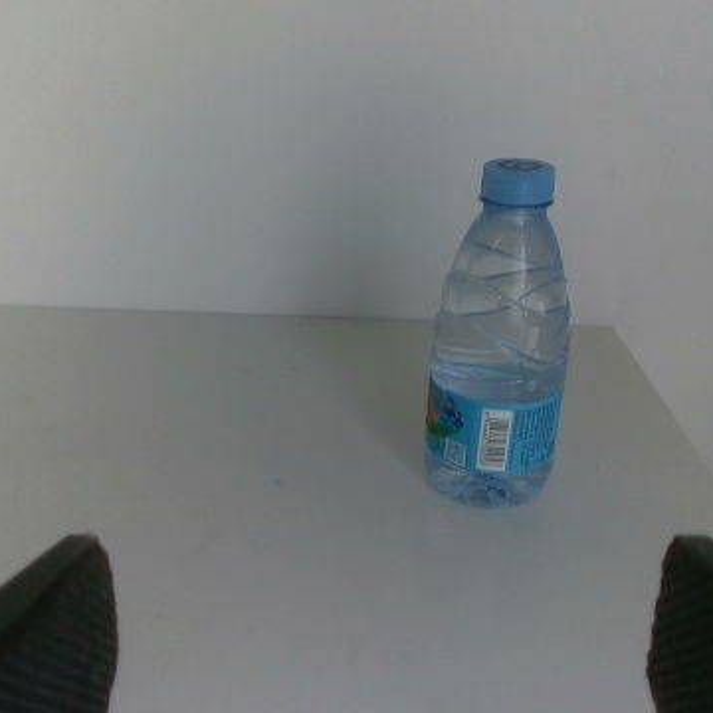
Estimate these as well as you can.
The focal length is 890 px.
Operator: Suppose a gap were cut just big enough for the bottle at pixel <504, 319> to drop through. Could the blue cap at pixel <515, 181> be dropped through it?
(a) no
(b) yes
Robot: b
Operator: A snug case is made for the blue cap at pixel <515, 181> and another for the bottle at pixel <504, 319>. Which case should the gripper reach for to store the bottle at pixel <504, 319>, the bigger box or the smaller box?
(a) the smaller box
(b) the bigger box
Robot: b
